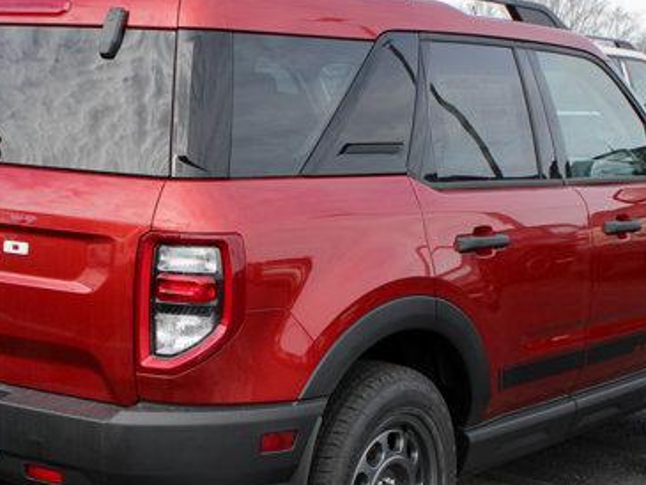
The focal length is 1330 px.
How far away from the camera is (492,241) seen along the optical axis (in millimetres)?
4371

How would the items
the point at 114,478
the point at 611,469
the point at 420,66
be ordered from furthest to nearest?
the point at 611,469, the point at 420,66, the point at 114,478

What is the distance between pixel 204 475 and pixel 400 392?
2.53 ft

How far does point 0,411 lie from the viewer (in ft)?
11.9

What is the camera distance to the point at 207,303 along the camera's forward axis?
3.44m

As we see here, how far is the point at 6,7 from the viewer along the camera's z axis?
389 centimetres

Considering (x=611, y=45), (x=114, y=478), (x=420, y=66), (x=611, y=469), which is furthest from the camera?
(x=611, y=45)

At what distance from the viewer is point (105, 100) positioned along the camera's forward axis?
3.66 meters

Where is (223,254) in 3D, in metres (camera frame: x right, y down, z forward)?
(-0.26, 0.03, 3.43)

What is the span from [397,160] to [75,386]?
1.25 metres

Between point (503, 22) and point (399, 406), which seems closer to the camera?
point (399, 406)

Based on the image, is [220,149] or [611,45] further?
[611,45]

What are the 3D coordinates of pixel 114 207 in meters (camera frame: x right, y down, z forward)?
(-0.55, -0.09, 3.50)

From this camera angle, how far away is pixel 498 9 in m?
5.51

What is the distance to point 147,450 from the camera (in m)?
3.46

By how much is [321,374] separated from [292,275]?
30 centimetres

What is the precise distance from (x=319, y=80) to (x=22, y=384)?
124cm

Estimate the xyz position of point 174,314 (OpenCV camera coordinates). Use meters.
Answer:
(-0.39, 0.19, 3.45)

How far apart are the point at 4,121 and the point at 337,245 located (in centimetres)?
103

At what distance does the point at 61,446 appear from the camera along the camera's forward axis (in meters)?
3.54

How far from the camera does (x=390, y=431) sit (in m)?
4.10

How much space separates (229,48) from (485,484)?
271 cm
